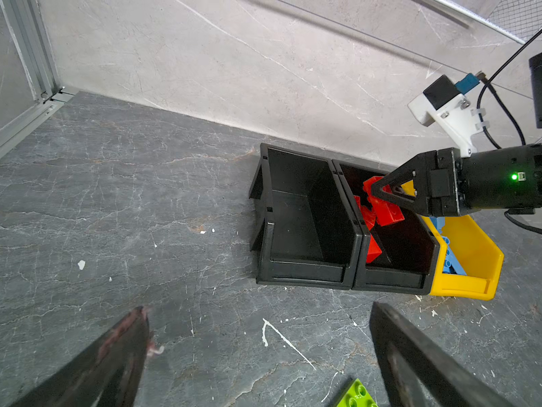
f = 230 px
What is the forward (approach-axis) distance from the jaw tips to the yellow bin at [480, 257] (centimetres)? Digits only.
20.4
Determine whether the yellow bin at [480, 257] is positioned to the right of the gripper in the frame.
Yep
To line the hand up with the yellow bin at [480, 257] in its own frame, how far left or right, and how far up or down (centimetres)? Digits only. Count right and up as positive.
[33.7, -15.2]
